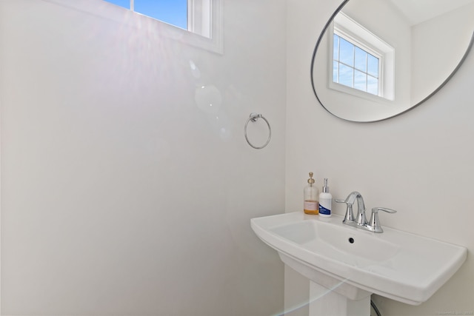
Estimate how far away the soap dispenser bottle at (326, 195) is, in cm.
114.6
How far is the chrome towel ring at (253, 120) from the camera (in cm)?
133.3
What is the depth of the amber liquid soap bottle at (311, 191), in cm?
124.0
